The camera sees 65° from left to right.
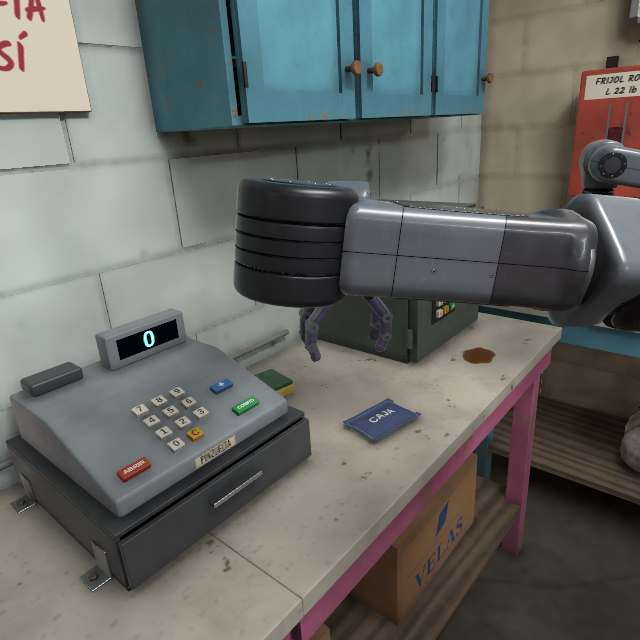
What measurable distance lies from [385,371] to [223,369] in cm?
48.0

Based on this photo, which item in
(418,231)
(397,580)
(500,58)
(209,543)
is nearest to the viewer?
(418,231)

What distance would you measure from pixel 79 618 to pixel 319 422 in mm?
549

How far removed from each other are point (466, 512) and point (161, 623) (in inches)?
44.83

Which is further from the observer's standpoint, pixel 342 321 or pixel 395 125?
pixel 395 125

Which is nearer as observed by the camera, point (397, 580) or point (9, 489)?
point (9, 489)

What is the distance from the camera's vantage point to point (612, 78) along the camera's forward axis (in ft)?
5.482

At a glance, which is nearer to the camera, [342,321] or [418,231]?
[418,231]

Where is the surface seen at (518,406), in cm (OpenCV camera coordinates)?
(62.0, 27.0, 157.4)

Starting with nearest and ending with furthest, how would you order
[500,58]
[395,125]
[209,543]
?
[209,543] < [395,125] < [500,58]

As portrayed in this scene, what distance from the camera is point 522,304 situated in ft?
1.474

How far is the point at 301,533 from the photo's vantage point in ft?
2.574

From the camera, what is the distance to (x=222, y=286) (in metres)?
1.246

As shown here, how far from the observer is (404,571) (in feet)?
4.181

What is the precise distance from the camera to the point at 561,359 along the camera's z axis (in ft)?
7.482

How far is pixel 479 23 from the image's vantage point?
1.471 metres

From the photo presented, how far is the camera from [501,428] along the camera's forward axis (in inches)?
83.19

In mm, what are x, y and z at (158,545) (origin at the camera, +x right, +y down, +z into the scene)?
(-228, 318, 710)

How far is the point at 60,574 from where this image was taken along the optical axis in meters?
0.737

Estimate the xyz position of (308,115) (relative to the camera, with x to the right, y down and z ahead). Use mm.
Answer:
(-23, -403, 993)

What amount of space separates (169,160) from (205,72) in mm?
239

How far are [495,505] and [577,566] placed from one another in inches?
13.95

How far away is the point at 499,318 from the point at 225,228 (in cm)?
89.5
